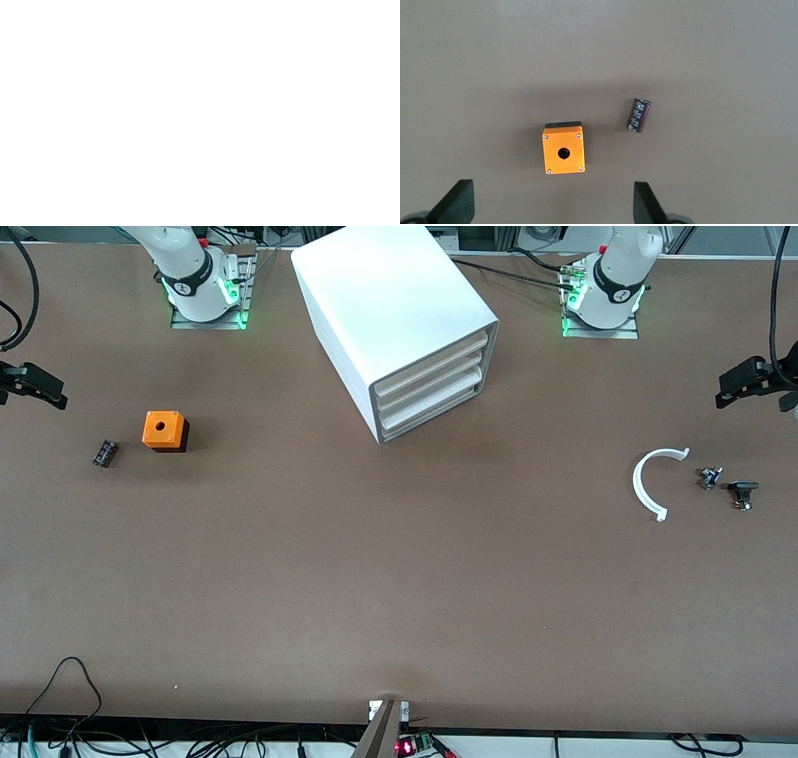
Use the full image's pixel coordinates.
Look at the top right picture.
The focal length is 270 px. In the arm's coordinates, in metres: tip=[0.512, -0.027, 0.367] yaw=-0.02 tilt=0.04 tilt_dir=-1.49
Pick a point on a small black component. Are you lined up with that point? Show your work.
Small black component: pixel (640, 115)
Where the gripper would land: (565, 89)
Error right in the image: about 0.139 m
Error up in the image: about -0.047 m
Image right, in the arm's axes = (cos(yaw), sin(yaw)) = (cos(-0.02), sin(-0.02)) = (1.000, -0.020)
Image up, in the arm's axes = (-sin(yaw), cos(yaw)) = (0.020, 1.000)
Move = error right * image right + error up * image up = 0.139 * (1.000, -0.020) + (-0.047) * (0.020, 1.000) = (0.138, -0.050) m
Goal = tip + move = (0.512, -0.027) + (0.138, -0.050) = (0.650, -0.077) m
Distance to move = sqrt(0.138^2 + (-0.050)^2) = 0.147 m
Lined up (within 0.02 m)? 0.147 >= 0.02, so no
